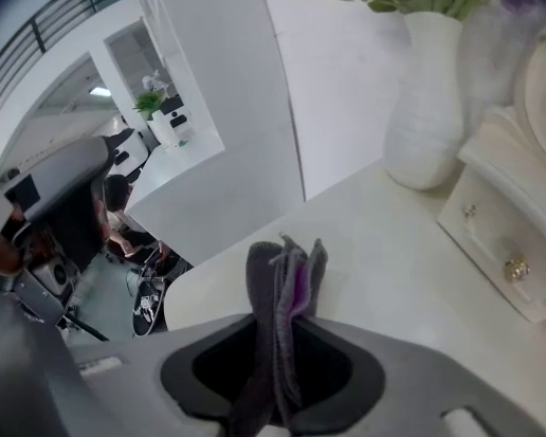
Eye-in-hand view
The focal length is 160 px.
### Need depth of the point at (267, 220) from the camera. I need it in cm. Return JSON.
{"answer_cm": 70.6}

### Now determine: the dark grey cloth at pixel (279, 281) or the point at (210, 106), which is farther from the camera? Return JSON.
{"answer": "point at (210, 106)"}

### what is distance of the point at (177, 127) to the camera
I need it in cm. Return JSON.
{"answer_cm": 134.3}

### What's the range from the camera to the point at (248, 180)? I need it in cm. Return JSON.
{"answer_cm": 55.4}

### What is the distance between the camera and the point at (291, 155)? I need it in cm. Return JSON.
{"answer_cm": 58.2}

### Tell me the distance from the viewpoint to the point at (259, 156). I need it in cm. Return JSON.
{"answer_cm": 52.5}

